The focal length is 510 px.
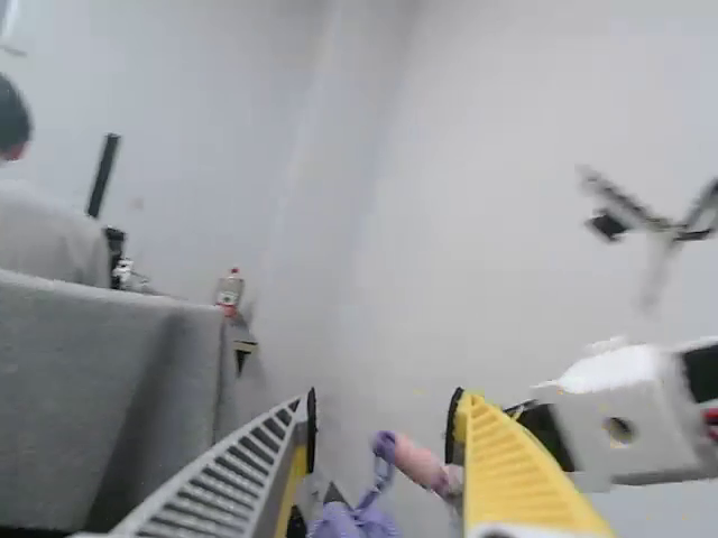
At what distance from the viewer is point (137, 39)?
206.9 centimetres

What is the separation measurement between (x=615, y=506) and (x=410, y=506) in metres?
0.561

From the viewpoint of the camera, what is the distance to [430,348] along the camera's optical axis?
132.3cm

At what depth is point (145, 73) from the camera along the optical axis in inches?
82.31

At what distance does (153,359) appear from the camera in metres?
0.602

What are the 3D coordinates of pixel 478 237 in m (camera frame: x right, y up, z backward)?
(0.321, 0.065, -1.248)

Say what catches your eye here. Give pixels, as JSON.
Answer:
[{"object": "pale wall", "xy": [471, 168]}]

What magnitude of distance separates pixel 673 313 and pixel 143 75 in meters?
2.046

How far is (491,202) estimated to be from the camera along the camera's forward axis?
123.3 cm

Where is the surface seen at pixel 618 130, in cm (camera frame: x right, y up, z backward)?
(51.0, 25.0, -96.3)

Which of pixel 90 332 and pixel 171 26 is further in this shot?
pixel 171 26

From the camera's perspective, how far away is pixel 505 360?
3.565 feet

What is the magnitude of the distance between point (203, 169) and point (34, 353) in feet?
5.692

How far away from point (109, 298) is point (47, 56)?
76.22 inches

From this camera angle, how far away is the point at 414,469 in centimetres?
23.9

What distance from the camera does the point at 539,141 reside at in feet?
3.738

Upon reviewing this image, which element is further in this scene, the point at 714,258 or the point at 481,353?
the point at 481,353

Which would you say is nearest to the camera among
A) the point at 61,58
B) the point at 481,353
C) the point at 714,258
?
the point at 714,258
